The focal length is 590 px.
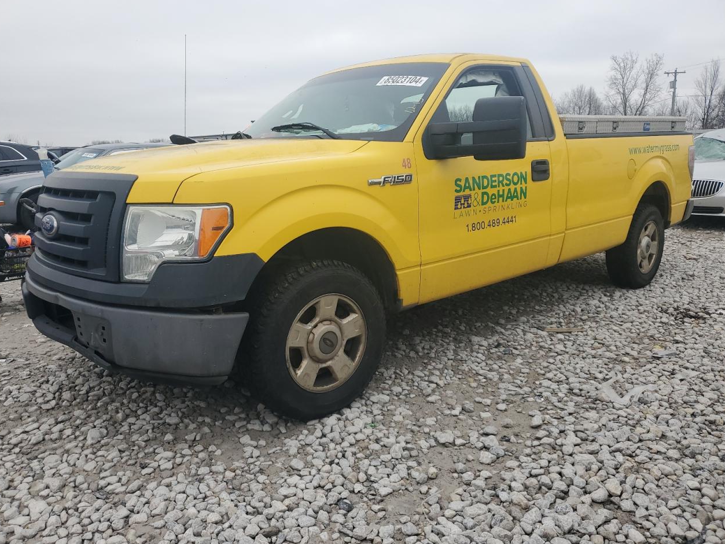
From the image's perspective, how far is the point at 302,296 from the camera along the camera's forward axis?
2888 mm

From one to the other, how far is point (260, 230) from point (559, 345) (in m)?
2.55

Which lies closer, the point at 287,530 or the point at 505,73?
the point at 287,530

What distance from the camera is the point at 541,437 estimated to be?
299 centimetres

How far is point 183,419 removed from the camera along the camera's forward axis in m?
3.19

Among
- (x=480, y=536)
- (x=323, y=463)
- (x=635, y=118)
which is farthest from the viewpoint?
(x=635, y=118)

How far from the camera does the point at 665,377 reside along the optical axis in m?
3.70

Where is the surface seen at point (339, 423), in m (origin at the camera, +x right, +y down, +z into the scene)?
(-0.12, 0.80, 3.11)

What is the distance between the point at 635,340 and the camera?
4.37 metres

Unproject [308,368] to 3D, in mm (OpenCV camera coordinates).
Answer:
(-277, 491, 3011)

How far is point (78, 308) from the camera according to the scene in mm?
2763

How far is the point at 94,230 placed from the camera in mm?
2724

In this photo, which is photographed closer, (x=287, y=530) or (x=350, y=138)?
(x=287, y=530)

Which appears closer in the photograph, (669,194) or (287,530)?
(287,530)

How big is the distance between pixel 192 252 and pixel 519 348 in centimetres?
255

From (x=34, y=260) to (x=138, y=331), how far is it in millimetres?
1073

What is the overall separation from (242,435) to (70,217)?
1.40 m

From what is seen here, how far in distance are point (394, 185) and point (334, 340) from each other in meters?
0.90

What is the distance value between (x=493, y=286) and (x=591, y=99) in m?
46.3

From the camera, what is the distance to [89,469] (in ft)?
9.02

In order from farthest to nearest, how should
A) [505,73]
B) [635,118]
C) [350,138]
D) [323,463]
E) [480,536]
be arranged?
[635,118], [505,73], [350,138], [323,463], [480,536]

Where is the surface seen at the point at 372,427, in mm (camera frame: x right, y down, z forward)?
(55, 818, 3111)

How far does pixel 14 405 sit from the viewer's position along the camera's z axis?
11.2 ft
